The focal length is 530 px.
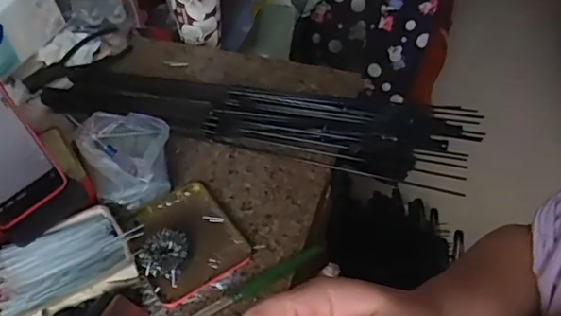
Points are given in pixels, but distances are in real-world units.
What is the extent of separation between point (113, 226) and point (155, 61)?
297mm

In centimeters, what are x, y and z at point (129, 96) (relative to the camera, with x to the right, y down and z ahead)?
(-19.9, -8.0, 70.5)

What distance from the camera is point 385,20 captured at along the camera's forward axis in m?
1.375

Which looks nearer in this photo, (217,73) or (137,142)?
(137,142)

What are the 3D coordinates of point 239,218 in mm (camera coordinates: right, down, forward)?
(-44, 64, 572)

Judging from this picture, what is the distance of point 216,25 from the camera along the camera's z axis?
0.817m

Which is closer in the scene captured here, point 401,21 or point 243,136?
point 243,136

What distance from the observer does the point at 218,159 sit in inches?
24.72

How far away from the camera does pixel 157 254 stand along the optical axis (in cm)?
52.3

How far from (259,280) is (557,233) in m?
0.270

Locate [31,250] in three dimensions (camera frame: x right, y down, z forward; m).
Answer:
(-0.234, 0.087, 0.503)

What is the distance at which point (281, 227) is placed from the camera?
1.841 feet

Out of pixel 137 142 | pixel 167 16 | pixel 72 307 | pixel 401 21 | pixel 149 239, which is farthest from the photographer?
pixel 401 21

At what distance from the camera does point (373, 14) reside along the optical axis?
1.370m

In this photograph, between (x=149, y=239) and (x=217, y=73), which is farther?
(x=217, y=73)

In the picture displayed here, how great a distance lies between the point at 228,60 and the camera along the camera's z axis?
0.753 meters

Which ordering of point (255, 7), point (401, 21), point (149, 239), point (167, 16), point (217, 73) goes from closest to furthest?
point (149, 239) → point (217, 73) → point (167, 16) → point (255, 7) → point (401, 21)

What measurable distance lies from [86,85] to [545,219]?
0.579 m

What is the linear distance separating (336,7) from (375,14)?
10.4cm

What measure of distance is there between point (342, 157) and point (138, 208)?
0.783 feet

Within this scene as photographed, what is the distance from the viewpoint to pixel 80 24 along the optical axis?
0.769m

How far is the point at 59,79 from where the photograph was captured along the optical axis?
28.07 inches

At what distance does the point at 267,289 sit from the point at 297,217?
91mm
